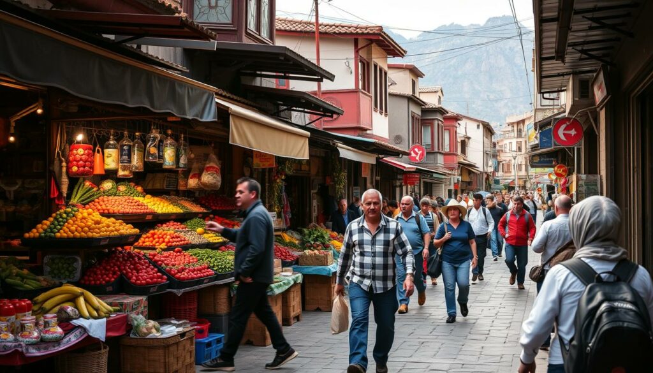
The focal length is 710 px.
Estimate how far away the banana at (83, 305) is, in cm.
703.1
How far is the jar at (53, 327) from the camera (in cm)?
648.8
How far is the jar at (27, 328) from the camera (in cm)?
631.2
